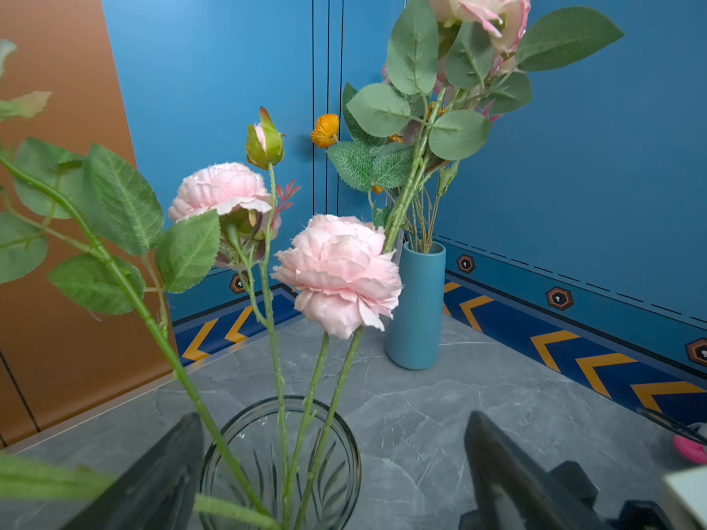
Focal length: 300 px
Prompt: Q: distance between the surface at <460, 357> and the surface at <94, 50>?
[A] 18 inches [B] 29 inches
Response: B

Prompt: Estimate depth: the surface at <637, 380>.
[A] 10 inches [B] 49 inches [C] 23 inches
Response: C

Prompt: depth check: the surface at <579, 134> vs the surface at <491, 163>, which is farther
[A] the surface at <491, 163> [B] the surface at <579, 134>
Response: A

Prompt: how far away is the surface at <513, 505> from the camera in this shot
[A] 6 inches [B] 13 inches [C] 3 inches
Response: C

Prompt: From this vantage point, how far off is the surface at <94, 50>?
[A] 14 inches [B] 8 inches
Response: A

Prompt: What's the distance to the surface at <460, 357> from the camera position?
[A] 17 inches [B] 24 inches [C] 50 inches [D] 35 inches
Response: B

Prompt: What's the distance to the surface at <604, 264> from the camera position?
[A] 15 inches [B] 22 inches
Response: B

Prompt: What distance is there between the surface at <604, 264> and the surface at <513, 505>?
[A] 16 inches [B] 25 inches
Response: B

